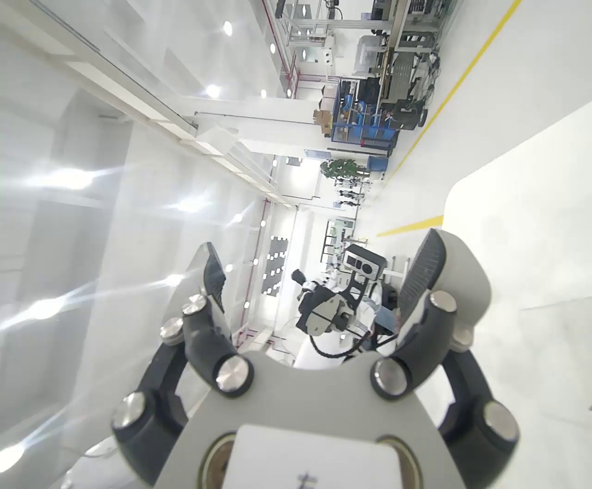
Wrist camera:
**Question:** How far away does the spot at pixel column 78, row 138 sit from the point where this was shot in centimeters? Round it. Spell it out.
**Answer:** Three hundred thirty-two centimetres

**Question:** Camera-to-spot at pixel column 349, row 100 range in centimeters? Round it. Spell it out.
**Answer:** Four hundred sixty-six centimetres

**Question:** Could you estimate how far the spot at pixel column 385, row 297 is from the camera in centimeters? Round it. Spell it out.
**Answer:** Two hundred seventy-six centimetres

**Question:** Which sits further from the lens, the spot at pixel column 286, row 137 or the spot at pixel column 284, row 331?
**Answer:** The spot at pixel column 284, row 331

